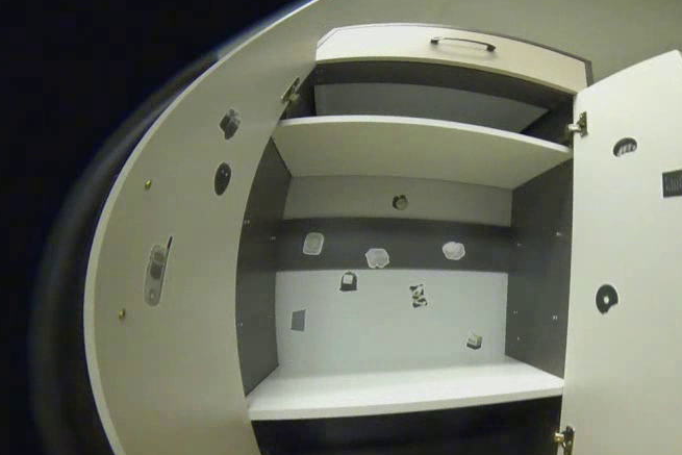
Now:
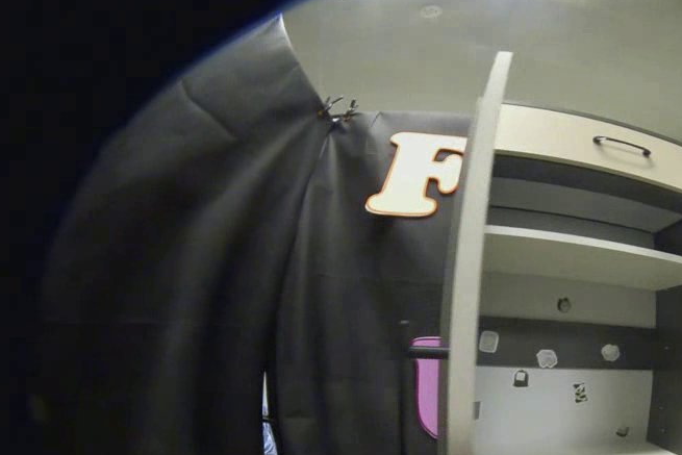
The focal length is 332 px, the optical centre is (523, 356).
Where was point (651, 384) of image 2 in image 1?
[505, 288]
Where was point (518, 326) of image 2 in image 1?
[346, 225]
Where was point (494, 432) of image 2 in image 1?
[317, 343]
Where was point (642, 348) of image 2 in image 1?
[494, 247]
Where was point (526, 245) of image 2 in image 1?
[338, 131]
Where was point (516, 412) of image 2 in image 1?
[343, 320]
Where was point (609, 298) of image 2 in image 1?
[455, 194]
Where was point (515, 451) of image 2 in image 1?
[344, 365]
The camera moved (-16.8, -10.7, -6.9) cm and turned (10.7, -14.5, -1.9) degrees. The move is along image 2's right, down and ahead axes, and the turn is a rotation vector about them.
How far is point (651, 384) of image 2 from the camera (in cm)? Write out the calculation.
In image 1: (505, 288)
Lens distortion: too large to triangulate
Depth by eye ≈ 78.4 cm
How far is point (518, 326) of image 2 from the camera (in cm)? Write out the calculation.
In image 1: (346, 225)
Lens distortion: too large to triangulate
Depth by eye ≈ 69.0 cm
